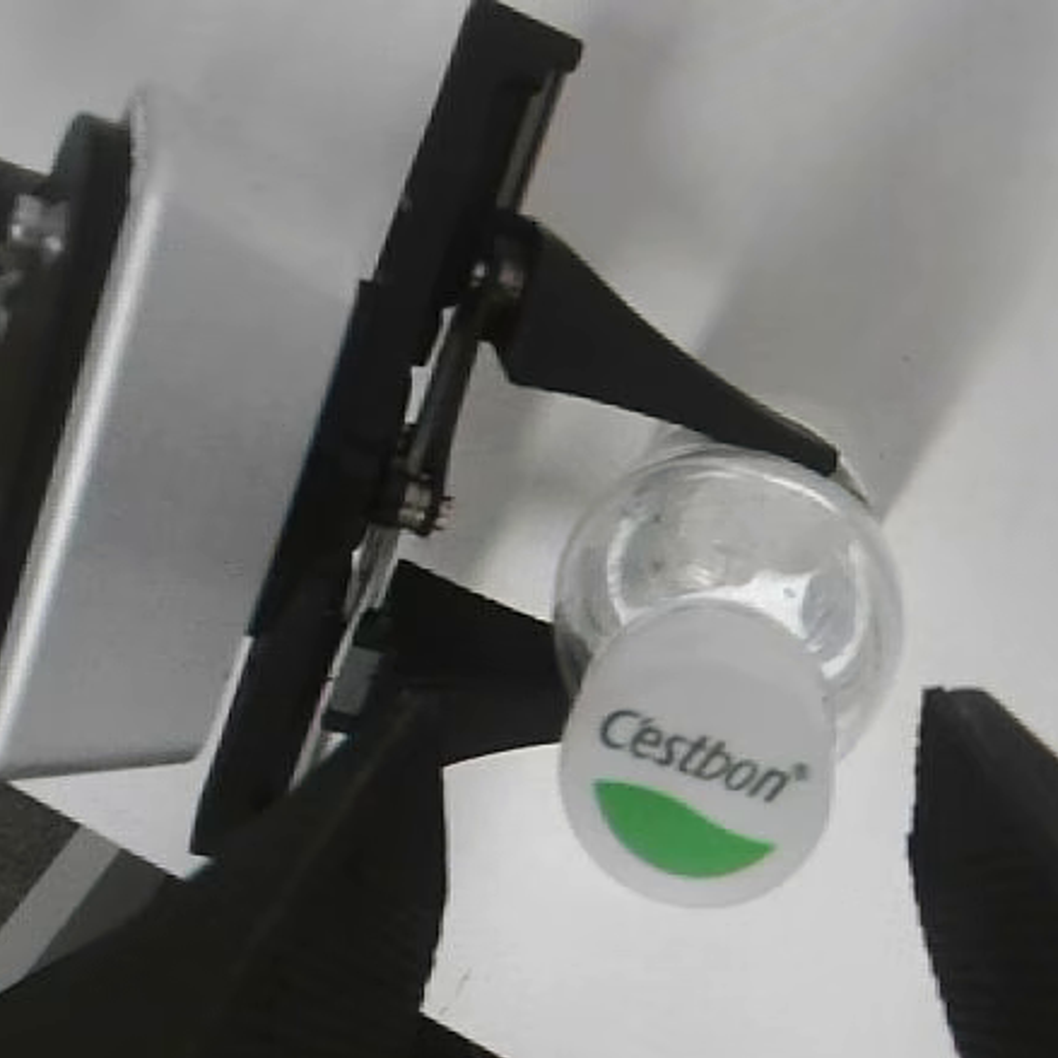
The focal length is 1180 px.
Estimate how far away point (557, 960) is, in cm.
34.2
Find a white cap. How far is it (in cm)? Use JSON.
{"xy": [695, 760], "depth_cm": 14.0}
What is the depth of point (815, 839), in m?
0.141
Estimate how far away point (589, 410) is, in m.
0.310
